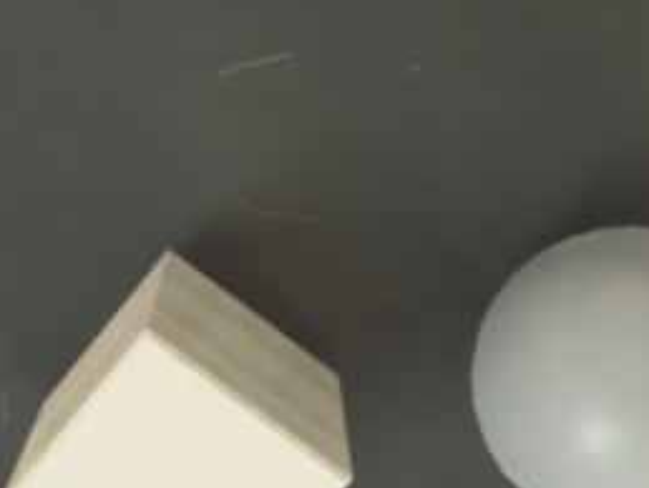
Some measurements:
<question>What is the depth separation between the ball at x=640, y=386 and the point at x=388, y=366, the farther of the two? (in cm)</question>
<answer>6.5</answer>
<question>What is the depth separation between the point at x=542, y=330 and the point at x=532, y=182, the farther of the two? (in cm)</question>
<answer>4.1</answer>
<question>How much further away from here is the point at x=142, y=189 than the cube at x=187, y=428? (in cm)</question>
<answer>3.9</answer>
